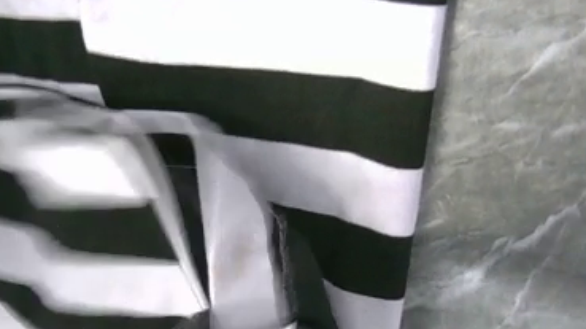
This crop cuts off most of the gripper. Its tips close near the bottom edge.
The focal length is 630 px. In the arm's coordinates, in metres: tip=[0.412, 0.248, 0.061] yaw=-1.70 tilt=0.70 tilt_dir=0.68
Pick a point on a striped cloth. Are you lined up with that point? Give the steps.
Striped cloth: pixel (262, 2)
Where the gripper would land if lowered vertically: (251, 326)
Error right in the picture: about -0.018 m
Error up in the picture: about 0.071 m
Picture right, in the arm's axes = (cos(yaw), sin(yaw)) = (cos(-1.70), sin(-1.70)) = (-0.129, -0.992)
Picture up, in the arm's axes = (-sin(yaw), cos(yaw)) = (0.992, -0.129)
Move = error right * picture right + error up * picture up = -0.018 * (-0.129, -0.992) + 0.071 * (0.992, -0.129) = (0.073, 0.009) m
Target = tip + move = (0.412, 0.248) + (0.073, 0.009) = (0.485, 0.257) m
Length of the move = sqrt(0.073^2 + 0.009^2) = 0.074 m
Lined up (within 0.02 m)? 0.074 >= 0.02, so no
